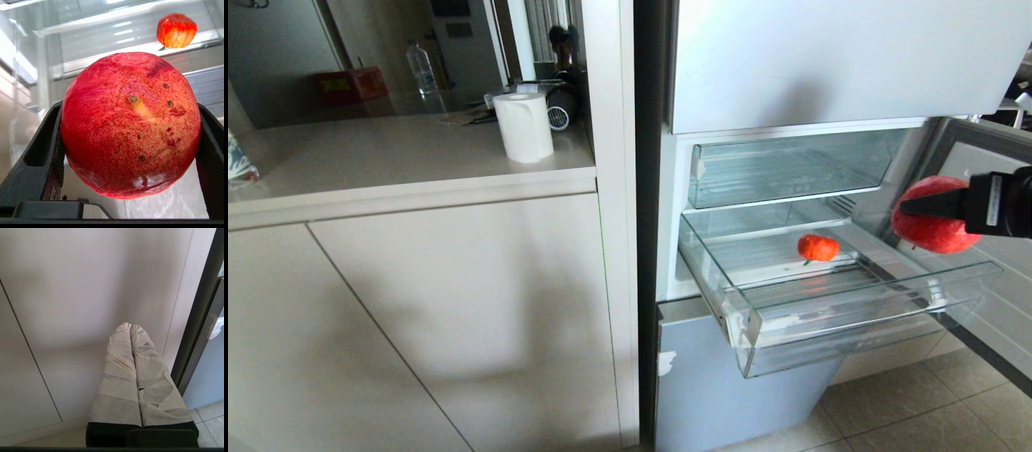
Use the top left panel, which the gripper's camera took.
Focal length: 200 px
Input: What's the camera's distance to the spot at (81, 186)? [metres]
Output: 1.103 metres.
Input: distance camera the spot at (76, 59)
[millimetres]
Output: 492 millimetres.
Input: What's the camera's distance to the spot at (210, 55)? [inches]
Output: 19.8 inches.
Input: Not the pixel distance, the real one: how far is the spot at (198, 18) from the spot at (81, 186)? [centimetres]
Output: 97.1 centimetres.
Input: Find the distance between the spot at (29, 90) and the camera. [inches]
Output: 14.9 inches.
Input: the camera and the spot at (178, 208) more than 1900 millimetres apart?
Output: No.
